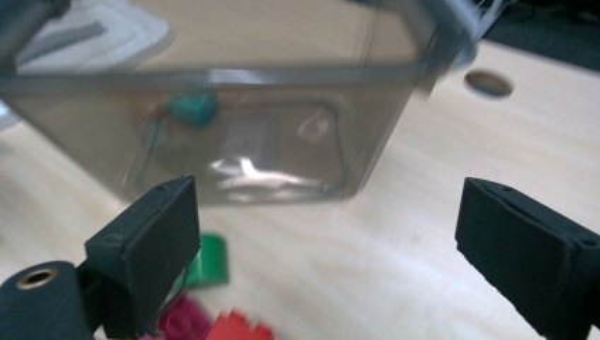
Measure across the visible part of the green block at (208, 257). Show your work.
True span ≈ 3.4 cm
Edges: (208, 233), (208, 286)
Span in the image = 286 - 233 = 53 px
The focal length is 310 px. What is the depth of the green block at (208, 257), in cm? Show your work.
Depth = focal length × true span / span in the image = 310 × 3.4 / 53 = 19.9 cm
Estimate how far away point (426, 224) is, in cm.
22.8
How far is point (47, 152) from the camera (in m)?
0.270
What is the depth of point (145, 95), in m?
0.124
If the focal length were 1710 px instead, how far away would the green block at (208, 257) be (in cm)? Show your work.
Depth = focal length × true span / span in the image = 1710 × 3.4 / 53 = 109.7 cm
